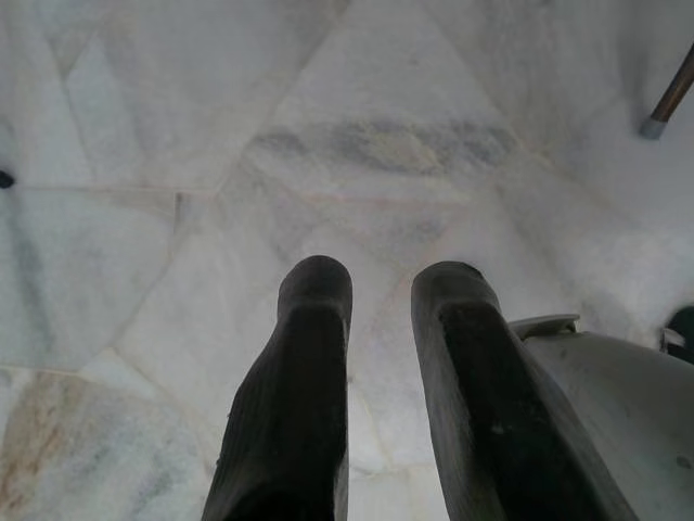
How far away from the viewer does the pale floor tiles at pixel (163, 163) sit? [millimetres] It's 646 mm away.
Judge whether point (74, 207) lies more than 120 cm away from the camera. No.
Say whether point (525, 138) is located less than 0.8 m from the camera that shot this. Yes.
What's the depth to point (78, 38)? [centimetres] About 66.2 cm from the camera.
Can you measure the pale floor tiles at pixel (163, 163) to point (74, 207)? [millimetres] Around 163 mm.
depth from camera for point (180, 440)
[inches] Approximately 25.7 in.
